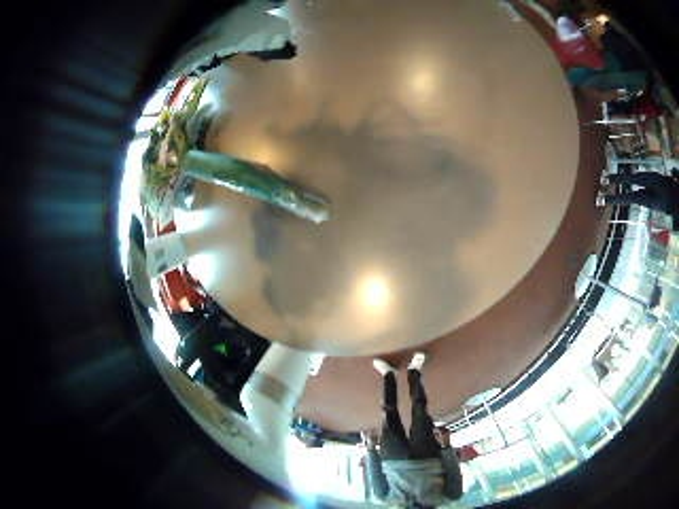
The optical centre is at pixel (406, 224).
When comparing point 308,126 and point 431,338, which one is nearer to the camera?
point 308,126

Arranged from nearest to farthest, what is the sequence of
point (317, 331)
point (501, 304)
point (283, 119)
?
1. point (283, 119)
2. point (317, 331)
3. point (501, 304)

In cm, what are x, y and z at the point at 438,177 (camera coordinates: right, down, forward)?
(2.9, -4.5, 14.5)

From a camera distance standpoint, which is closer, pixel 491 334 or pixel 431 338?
pixel 431 338

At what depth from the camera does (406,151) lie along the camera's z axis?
0.456ft

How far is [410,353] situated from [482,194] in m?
1.503

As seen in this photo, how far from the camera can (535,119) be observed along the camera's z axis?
14.0cm

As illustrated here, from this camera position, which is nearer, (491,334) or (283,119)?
(283,119)

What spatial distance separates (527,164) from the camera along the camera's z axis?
14.9 cm

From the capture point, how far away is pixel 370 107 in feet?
0.421

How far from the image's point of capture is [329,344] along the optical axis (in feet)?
0.559

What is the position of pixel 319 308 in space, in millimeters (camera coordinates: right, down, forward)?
(-105, 100, 160)

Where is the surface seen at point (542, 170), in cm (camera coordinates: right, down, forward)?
(16.5, -6.6, 15.2)

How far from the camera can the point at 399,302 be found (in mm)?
165

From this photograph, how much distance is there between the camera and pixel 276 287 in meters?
0.152

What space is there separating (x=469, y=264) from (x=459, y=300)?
47 millimetres

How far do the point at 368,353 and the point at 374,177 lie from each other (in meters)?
0.224

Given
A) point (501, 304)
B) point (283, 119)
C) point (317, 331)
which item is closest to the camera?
point (283, 119)

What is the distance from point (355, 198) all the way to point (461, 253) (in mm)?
120

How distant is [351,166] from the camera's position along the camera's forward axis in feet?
0.451

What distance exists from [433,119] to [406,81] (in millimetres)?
51

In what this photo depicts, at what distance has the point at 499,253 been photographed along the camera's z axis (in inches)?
6.51

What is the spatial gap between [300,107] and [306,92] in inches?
0.74
